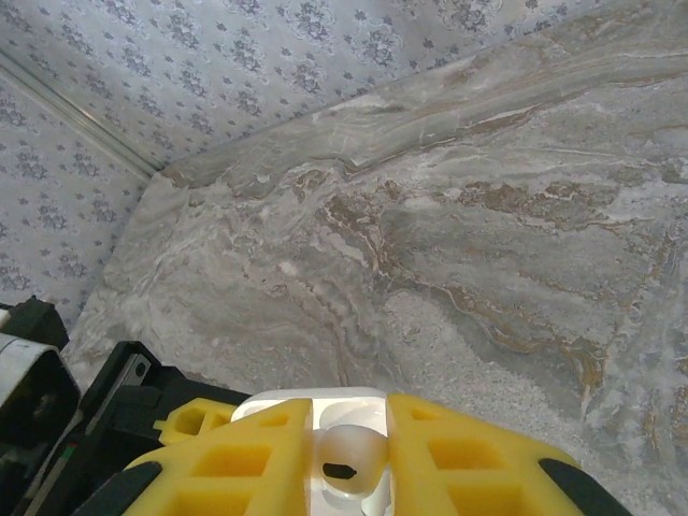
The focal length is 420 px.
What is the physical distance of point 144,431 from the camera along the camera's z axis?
0.517ft

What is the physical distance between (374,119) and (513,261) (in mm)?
270

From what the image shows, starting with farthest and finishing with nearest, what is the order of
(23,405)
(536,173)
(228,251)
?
(228,251), (536,173), (23,405)

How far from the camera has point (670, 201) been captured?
278mm

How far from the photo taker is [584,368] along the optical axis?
0.257 meters

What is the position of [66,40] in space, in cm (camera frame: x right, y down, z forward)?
(-41.6, -32.5, 61.8)

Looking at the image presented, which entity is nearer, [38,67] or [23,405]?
[23,405]

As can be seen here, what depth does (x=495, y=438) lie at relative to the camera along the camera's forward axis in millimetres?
70

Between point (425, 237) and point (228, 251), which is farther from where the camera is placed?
point (228, 251)

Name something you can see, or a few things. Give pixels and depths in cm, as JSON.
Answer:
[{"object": "open case", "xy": [280, 406], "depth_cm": 8.5}, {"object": "earbud", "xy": [347, 456], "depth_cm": 9.3}]

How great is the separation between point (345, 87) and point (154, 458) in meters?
0.582

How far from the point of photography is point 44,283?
685mm

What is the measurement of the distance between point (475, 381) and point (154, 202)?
0.652 m

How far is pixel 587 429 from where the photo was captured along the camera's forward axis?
240mm

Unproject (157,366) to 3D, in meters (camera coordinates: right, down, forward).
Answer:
(-0.091, 0.052, 0.201)

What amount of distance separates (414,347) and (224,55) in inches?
19.16

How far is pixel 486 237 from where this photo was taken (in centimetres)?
34.1

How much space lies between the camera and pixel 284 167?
56.4 centimetres
